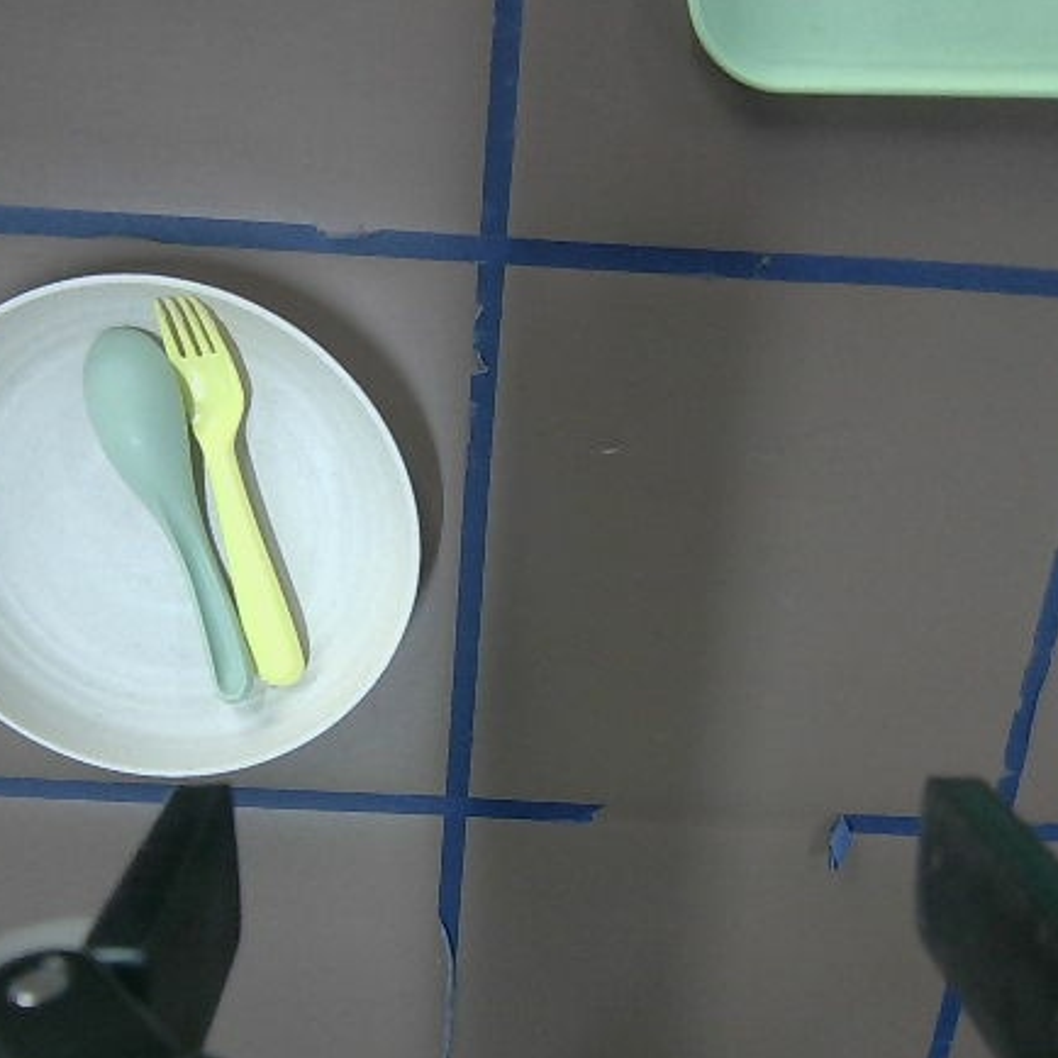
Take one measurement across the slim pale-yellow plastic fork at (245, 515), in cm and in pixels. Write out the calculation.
True span ≈ 15.5 cm
Edge pixels: (185, 298), (292, 683)
Span in pixels = √((292 − 185)² + (683 − 298)²) = 400 px
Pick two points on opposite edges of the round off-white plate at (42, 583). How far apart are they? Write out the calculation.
True span ≈ 19.7 cm
Edge pixels: (151, 276), (151, 773)
Span in pixels = 773 − 276 = 497 px
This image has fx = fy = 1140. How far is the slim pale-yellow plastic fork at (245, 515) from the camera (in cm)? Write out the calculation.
Distance = focal length × true span / span in pixels = 1140 × 15.5 / 400 = 44.2 cm
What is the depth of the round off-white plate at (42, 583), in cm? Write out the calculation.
Distance = focal length × true span / span in pixels = 1140 × 19.7 / 497 = 45.2 cm
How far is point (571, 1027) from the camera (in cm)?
53.6
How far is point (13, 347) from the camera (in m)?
0.412
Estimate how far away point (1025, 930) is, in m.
0.114
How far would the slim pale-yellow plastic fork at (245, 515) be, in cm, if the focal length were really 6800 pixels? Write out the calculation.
Distance = focal length × true span / span in pixels = 6800 × 15.5 / 400 = 263.5 cm
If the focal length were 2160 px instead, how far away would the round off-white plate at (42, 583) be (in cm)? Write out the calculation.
Distance = focal length × true span / span in pixels = 2160 × 19.7 / 497 = 85.6 cm
